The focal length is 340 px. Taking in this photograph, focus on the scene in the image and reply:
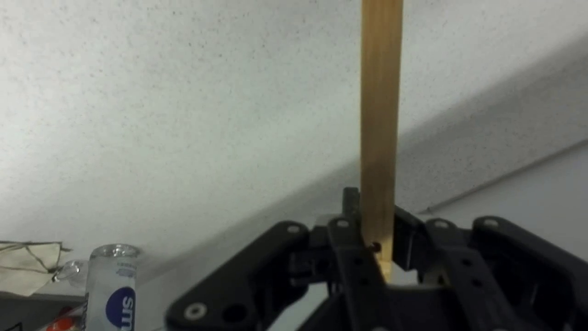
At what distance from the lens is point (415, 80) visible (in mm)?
404

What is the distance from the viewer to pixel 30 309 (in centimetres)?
73.4

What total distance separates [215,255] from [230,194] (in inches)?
7.15

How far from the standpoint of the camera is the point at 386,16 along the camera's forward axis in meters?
0.109

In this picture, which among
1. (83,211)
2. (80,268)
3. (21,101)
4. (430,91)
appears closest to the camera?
(21,101)

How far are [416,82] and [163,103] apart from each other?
11.47 inches

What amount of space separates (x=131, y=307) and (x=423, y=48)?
556 mm

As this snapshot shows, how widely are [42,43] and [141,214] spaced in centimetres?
30.5

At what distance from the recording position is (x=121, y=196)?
0.467m

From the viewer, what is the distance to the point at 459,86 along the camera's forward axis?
1.412ft

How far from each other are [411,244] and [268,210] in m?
0.472

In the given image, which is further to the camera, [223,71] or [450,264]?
[223,71]

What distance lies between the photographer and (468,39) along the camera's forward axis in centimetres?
36.7

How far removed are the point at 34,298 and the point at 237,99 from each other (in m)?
0.654

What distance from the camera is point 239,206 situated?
0.560 metres

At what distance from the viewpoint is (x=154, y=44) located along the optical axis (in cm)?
29.2

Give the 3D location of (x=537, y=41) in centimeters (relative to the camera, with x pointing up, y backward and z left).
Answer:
(14.5, -39.1, -28.0)

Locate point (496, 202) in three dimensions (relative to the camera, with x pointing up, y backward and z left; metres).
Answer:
(-0.046, -0.436, -0.260)

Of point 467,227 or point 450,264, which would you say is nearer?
point 450,264

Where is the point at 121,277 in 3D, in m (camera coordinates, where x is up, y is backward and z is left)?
(-0.181, -0.549, 0.282)

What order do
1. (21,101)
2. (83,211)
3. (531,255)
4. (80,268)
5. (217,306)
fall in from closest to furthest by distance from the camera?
(217,306) < (531,255) < (21,101) < (83,211) < (80,268)

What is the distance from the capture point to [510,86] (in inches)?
17.70

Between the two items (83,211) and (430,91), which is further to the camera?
(83,211)
